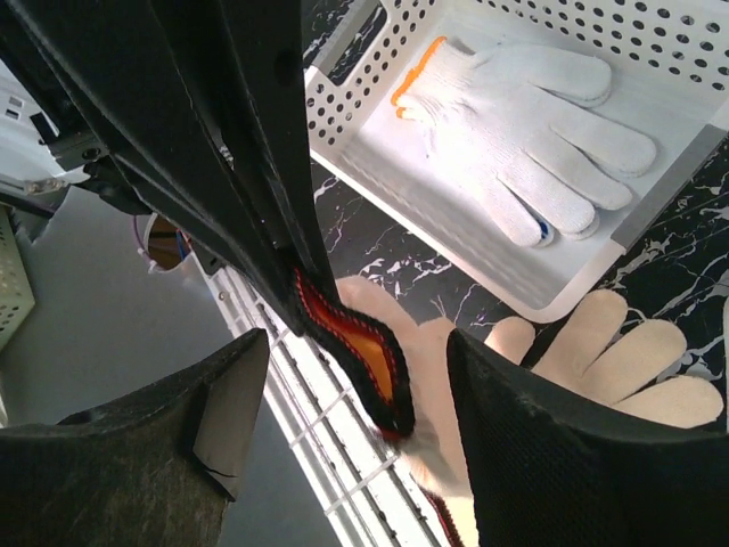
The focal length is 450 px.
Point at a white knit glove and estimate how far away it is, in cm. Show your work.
Pixel: (513, 145)
Edges: (461, 192), (596, 58)
Size in the image = sqrt((596 - 461)^2 + (192 - 58)^2) = 190 px
Actual size: about 14.4 cm
Distance from the camera = focal length * actual size / size in the image = 450 * 14.4 / 190 = 34.1 cm
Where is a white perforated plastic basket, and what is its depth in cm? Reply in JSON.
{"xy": [664, 46], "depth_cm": 29.7}
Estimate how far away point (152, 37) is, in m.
0.09
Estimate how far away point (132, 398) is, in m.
0.09
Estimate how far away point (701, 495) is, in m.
0.04
